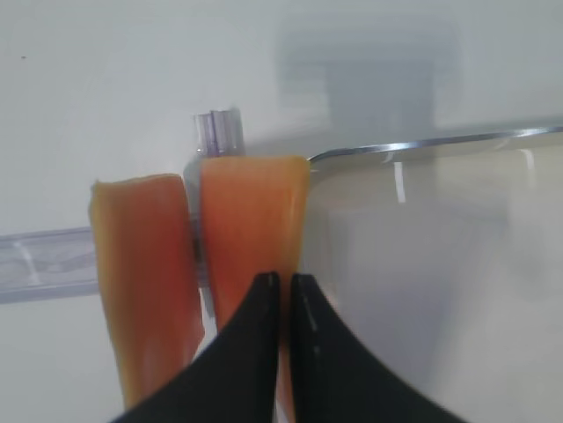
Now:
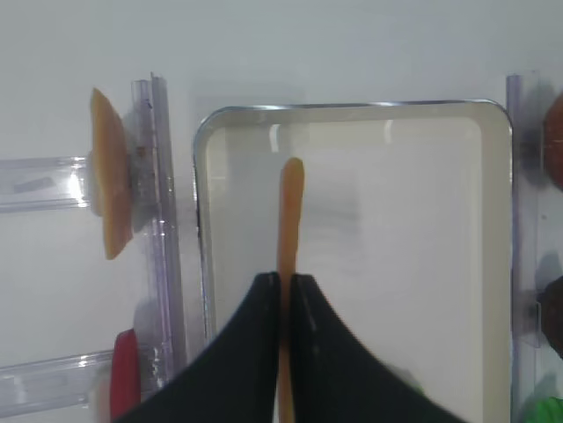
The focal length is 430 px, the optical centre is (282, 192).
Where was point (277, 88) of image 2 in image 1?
[406, 106]
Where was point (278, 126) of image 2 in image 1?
[407, 163]
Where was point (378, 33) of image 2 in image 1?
out of view
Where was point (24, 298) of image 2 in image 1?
[84, 396]
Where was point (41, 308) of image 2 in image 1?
[104, 409]
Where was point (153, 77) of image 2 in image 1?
[222, 108]
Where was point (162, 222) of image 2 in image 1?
hidden
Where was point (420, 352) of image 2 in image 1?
out of view
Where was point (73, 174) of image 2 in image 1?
hidden
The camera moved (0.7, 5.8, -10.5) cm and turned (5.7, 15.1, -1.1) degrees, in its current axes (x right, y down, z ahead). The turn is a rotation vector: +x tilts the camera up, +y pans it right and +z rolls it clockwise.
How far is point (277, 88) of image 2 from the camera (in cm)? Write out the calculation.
In image 1: (406, 106)
Lens distortion: small
Without the rotation = (406, 106) rotated by (-5.7, -15.1, 1.1) degrees = (290, 154)
Shift in y = 154 - 88 = 66 px
Pixels from centre = 154 - 192 = -38 px
Depth = (focal length × move down - pixels from centre × move ahead) / shift = (430 × 5.8 - (-38) × (-10.5)) / 66 = (2494 - 399) / 66 = 2095 / 66 = 31.7 cm
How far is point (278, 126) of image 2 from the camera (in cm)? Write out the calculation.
In image 1: (407, 163)
Lens distortion: small
Without the rotation = (407, 163) rotated by (-5.7, -15.1, 1.1) degrees = (290, 208)
Shift in y = 208 - 126 = 82 px
Pixels from centre = 208 - 192 = 16 px
Depth = (focal length × move down - pixels from centre × move ahead) / shift = (430 × 5.8 - 16 × (-10.5)) / 82 = (2494 - (-168)) / 82 = 2662 / 82 = 32.5 cm
